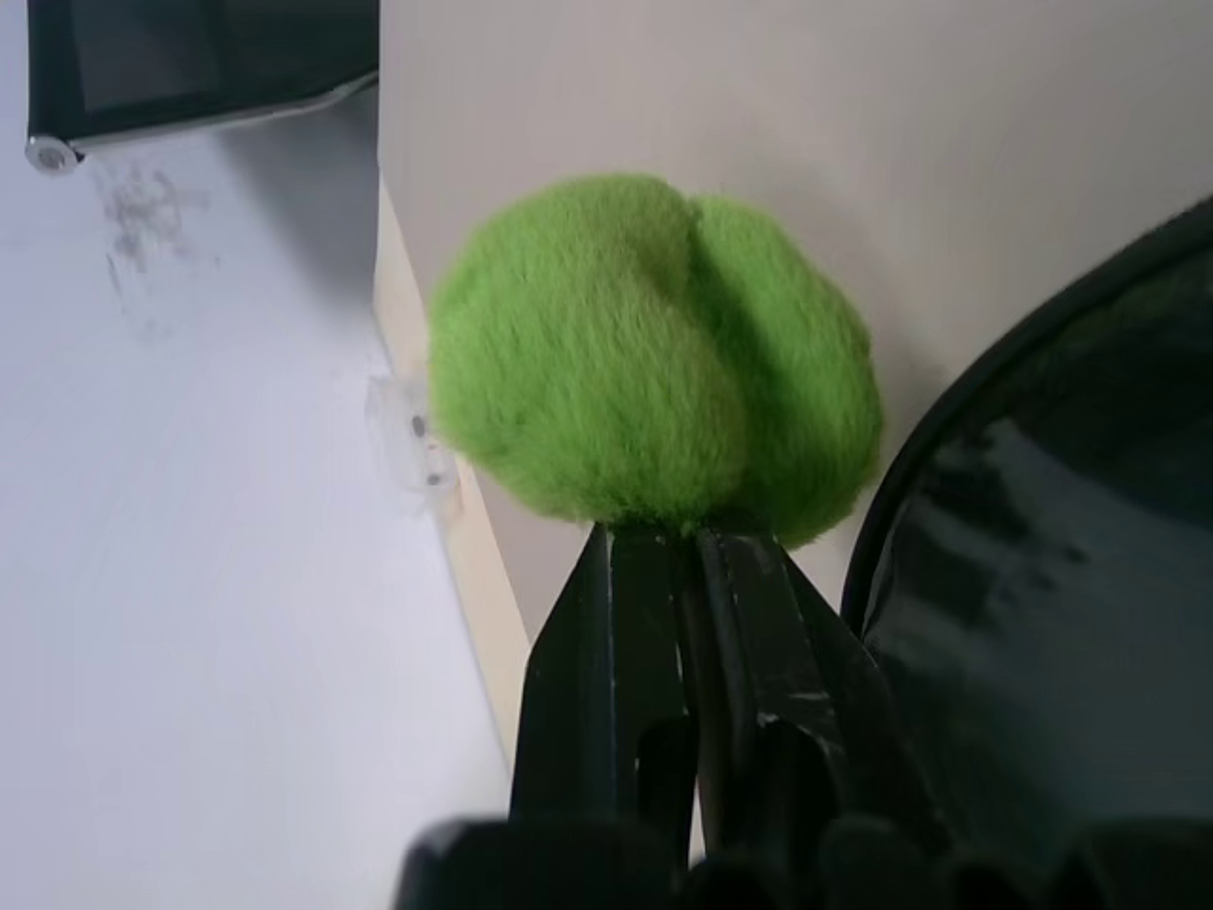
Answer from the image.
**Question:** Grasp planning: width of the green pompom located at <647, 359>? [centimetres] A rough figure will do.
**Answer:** Roughly 6 centimetres.

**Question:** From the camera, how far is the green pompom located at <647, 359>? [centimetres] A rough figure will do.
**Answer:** Depth: 8 centimetres.

